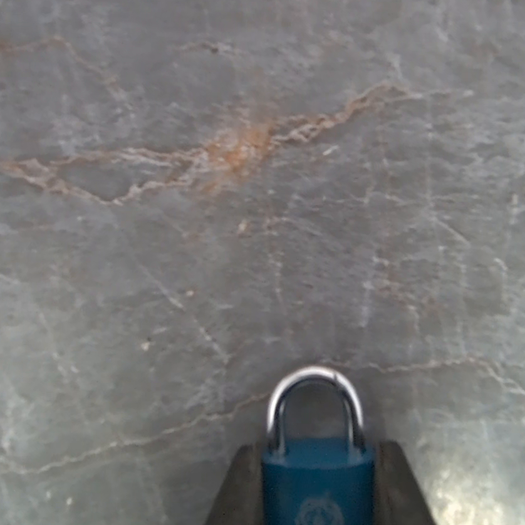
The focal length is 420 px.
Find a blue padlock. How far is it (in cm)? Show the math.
Location: (316, 470)
Edges: (262, 473), (373, 473)
Size in pixels = 373 − 262 = 111 px
Physical size ≈ 2.2 cm
Distance from the camera = focal length × physical size / size in pixels = 420 × 2.2 / 111 = 8.3 cm
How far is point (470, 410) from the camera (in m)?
0.10
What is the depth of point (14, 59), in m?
0.10
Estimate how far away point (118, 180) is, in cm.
9.6
